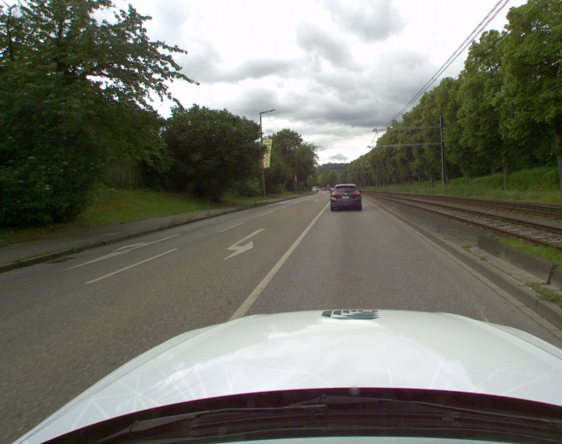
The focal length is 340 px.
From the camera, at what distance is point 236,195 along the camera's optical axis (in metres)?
38.6

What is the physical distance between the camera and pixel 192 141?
27833mm

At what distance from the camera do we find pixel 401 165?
64608mm

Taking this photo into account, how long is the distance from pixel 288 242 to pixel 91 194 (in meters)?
10.4

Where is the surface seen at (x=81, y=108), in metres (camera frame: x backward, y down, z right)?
(-11.01, -3.32, -5.67)

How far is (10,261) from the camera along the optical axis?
9302 millimetres

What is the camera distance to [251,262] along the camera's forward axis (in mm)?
6893

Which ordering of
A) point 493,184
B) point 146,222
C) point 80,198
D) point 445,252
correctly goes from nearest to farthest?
point 445,252 < point 80,198 < point 146,222 < point 493,184

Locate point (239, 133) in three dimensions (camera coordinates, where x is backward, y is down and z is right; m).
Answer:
(-27.00, -6.78, -2.99)

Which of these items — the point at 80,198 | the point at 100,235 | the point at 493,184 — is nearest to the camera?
the point at 100,235

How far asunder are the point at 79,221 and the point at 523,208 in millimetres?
19513

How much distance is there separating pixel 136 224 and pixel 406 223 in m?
11.5

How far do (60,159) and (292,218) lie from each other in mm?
8501

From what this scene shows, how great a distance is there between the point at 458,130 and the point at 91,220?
105 feet

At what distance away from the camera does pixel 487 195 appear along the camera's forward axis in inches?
897

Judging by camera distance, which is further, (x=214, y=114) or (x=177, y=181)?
(x=177, y=181)

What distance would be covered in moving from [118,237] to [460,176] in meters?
41.3

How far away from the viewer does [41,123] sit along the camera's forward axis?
12972mm

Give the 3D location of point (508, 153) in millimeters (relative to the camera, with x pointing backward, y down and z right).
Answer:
(-25267, -5481, 18988)

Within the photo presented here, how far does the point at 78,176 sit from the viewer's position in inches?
568

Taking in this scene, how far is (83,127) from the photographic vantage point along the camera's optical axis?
586 inches

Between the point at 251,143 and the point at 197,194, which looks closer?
the point at 251,143

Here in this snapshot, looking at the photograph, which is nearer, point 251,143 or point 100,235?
point 100,235
